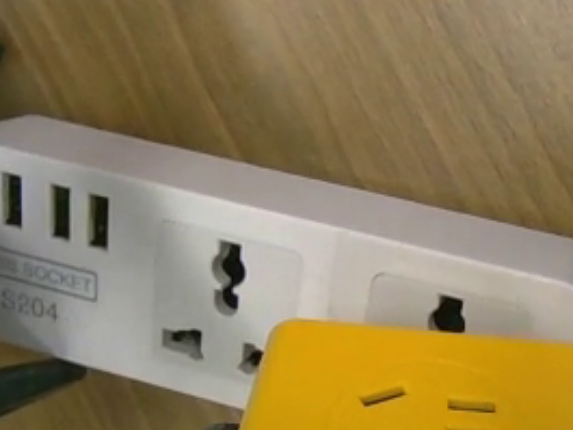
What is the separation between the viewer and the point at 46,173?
20.5 centimetres

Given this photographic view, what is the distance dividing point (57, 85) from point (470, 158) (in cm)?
11.0

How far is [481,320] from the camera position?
0.179 meters

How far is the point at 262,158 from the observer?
0.740 feet

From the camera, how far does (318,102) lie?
219 mm

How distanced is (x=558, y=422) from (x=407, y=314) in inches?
2.35

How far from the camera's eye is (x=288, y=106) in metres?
0.222

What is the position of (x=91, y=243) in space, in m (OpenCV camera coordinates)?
(-0.043, 0.007, 0.206)

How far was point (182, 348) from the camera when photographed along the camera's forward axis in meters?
0.203

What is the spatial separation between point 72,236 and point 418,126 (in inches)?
3.32

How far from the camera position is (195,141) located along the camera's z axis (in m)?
0.231

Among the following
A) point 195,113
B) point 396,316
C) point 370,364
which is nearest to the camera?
point 370,364

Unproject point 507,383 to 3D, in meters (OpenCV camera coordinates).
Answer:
(0.036, 0.027, 0.134)

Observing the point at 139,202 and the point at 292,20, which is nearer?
the point at 139,202

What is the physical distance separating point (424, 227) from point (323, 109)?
4.5cm

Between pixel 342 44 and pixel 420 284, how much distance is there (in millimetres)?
67

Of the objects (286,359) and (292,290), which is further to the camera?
(292,290)

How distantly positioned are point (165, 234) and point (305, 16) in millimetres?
65

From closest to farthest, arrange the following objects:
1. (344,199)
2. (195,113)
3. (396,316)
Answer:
(396,316) < (344,199) < (195,113)

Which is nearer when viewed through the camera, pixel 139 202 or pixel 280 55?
pixel 139 202

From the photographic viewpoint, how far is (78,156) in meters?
0.207

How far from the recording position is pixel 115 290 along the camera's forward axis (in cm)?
20.5

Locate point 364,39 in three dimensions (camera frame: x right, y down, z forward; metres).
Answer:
(0.019, -0.042, 0.214)
